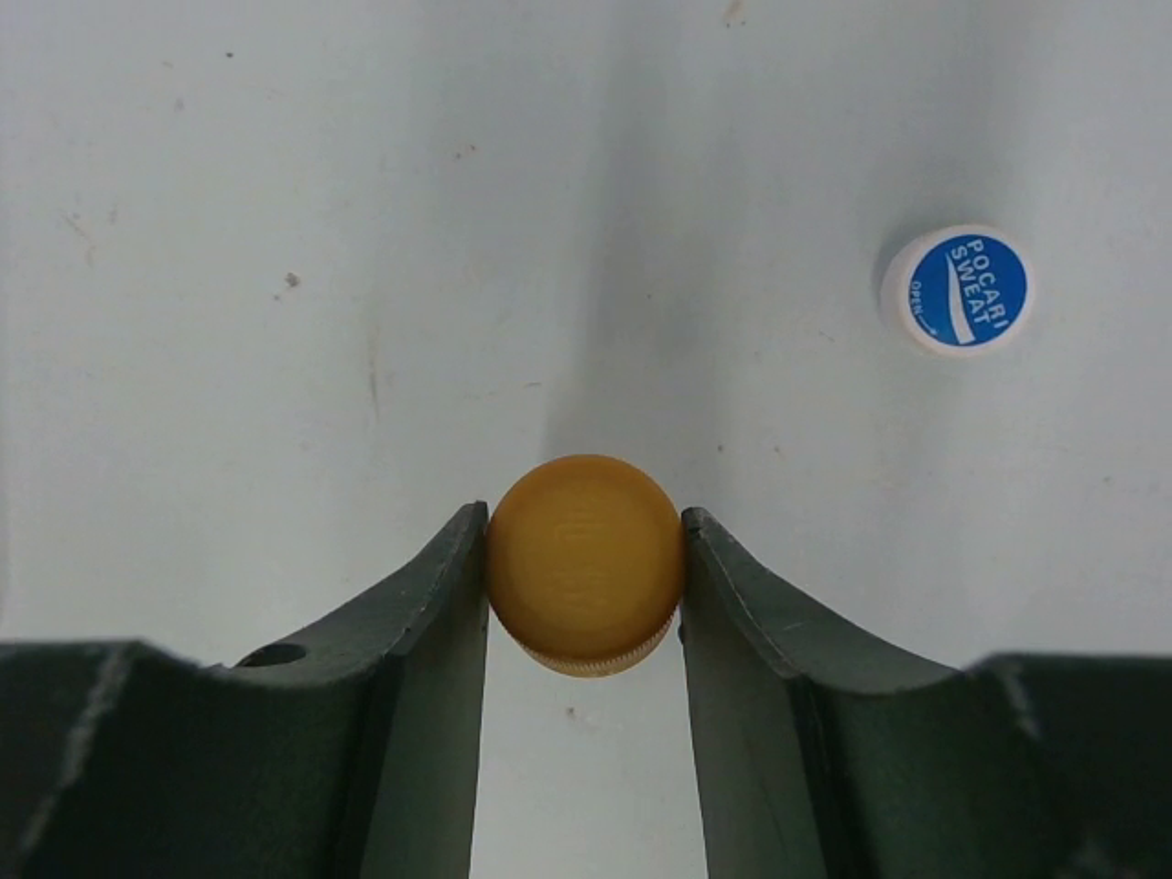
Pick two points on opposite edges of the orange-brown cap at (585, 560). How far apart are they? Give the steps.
Physical span ≈ 4.1 cm
Edges: (585, 455), (585, 676)
Span in the image = 676 - 455 = 221 px
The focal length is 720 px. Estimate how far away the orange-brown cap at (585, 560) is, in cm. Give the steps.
Depth = focal length · physical span / span in the image = 720 · 4.1 / 221 = 13.4 cm
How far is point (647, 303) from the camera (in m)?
0.184
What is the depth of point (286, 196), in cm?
19.5
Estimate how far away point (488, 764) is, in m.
0.213
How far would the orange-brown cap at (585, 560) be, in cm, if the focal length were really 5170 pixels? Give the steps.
Depth = focal length · physical span / span in the image = 5170 · 4.1 / 221 = 95.9 cm
